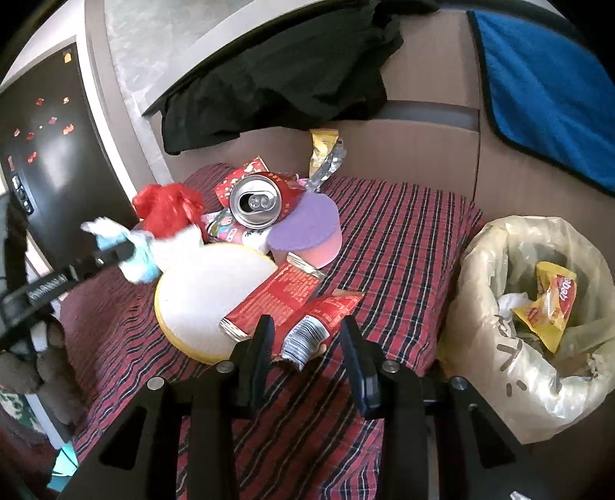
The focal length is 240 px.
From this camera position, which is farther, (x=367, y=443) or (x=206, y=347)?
(x=206, y=347)

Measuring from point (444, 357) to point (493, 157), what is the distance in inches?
9.49

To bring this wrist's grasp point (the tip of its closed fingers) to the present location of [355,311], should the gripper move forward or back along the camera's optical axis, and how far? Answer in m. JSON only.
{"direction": "forward", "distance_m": 0.051}

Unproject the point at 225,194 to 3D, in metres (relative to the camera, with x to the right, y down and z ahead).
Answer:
(-0.116, -0.095, 0.317)

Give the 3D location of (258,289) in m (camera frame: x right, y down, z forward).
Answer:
(-0.037, 0.023, 0.183)

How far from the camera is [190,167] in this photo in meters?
0.65

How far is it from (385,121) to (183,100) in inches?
18.71

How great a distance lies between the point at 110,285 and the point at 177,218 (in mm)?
242

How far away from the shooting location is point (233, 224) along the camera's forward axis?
270 millimetres

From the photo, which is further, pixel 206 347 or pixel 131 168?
pixel 131 168

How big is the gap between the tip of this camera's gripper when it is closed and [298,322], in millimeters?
28

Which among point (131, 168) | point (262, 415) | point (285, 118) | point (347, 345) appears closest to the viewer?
point (347, 345)

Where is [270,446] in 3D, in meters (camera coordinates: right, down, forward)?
(-0.022, 0.117, 0.114)

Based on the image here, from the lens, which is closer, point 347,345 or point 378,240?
point 347,345

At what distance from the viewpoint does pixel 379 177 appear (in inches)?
12.97

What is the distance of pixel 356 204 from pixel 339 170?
96 millimetres

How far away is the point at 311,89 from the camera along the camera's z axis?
0.815 feet

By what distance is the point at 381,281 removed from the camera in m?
0.20

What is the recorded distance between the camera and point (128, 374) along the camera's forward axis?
0.535 feet

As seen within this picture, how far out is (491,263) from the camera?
0.590 feet

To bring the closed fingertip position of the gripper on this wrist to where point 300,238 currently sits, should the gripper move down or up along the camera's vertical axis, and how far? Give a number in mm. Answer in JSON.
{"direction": "up", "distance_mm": 57}

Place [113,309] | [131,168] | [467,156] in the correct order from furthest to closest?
[131,168], [113,309], [467,156]

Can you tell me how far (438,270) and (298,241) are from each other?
133mm

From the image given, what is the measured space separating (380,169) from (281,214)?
0.600 feet

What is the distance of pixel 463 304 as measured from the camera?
17.0 centimetres

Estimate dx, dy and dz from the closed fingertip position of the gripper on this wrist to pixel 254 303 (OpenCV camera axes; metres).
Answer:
(-0.040, -0.004, 0.044)

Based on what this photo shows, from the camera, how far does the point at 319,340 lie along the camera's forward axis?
15.1 cm
